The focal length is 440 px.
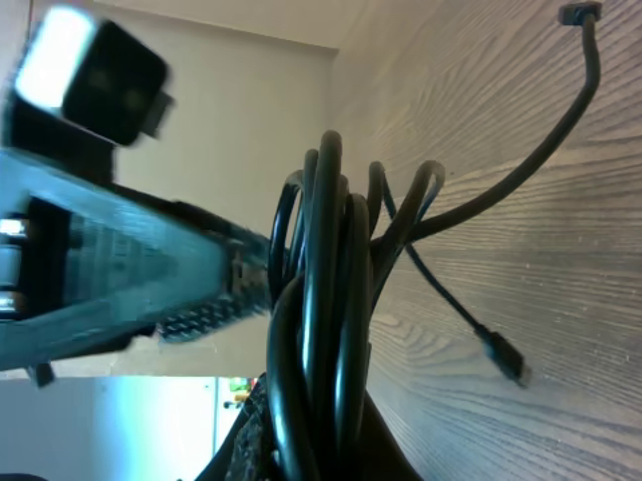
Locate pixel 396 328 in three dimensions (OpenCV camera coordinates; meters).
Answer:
(0.100, 0.116, 0.573)

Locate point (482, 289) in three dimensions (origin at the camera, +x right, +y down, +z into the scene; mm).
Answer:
(144, 44, 386)

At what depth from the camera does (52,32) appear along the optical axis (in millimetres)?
164

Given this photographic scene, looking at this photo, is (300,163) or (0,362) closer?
(0,362)

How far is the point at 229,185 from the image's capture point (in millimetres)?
999

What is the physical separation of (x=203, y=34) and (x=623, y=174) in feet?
3.110

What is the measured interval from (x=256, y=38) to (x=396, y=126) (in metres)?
0.563

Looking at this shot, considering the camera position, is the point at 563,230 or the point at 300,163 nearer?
the point at 563,230

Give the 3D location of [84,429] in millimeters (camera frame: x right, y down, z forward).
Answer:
(-1772, 1422, 3261)

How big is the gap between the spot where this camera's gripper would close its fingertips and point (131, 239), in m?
0.072

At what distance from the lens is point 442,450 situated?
0.441 metres

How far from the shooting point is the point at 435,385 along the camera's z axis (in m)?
0.460

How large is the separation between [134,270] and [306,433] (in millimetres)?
80

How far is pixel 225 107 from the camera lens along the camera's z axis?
3.253 feet

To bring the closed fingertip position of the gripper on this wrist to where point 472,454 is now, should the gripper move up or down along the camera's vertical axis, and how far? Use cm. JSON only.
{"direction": "down", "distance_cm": 15.8}

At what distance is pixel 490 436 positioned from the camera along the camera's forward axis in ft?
1.196

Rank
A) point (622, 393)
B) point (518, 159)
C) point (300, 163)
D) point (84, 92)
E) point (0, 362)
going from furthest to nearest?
point (300, 163)
point (518, 159)
point (622, 393)
point (84, 92)
point (0, 362)

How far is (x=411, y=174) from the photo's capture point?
21.62 inches

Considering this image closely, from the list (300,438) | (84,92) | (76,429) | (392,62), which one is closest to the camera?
(300,438)

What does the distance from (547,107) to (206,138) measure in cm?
80.3

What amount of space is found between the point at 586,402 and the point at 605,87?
19.9 centimetres

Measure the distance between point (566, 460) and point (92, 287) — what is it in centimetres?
30.6

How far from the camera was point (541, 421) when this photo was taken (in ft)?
1.010

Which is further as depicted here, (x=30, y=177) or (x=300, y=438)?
(x=30, y=177)

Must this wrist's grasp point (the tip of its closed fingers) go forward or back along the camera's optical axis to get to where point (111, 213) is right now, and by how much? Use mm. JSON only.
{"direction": "forward", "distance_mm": 26}

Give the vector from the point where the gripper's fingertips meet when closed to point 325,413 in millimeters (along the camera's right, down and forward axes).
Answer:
(0, -7, -26)

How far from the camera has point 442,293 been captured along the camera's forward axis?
455 mm
